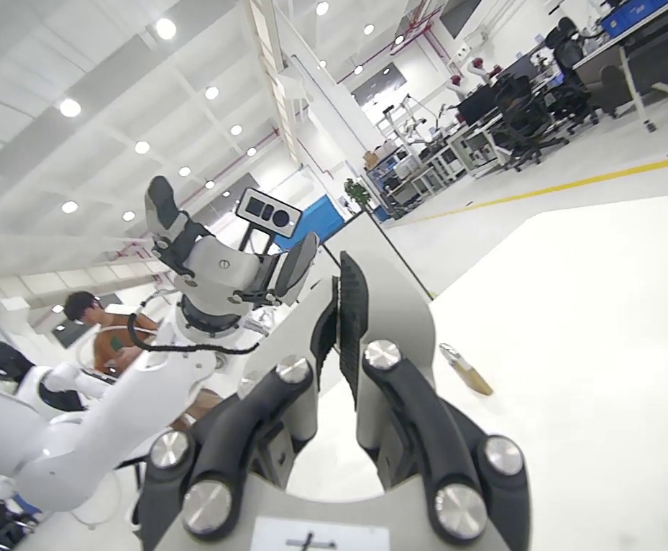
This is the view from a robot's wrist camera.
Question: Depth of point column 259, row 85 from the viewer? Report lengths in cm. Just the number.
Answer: 582.4

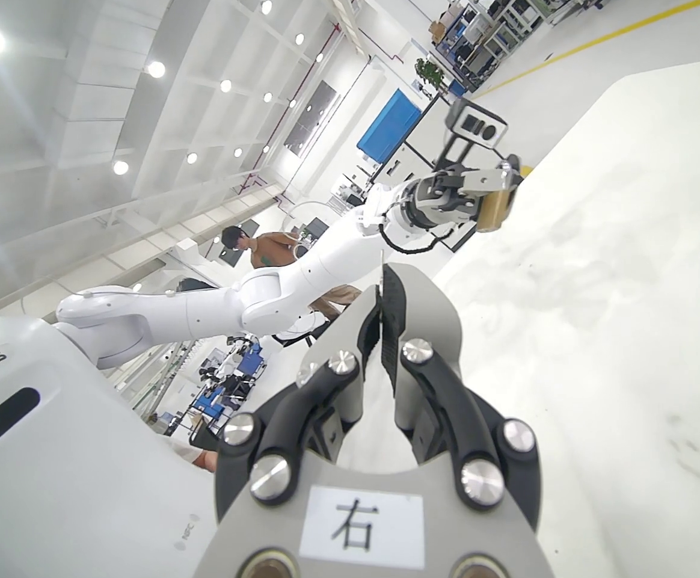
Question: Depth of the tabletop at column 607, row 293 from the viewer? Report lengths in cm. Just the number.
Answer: 26.3

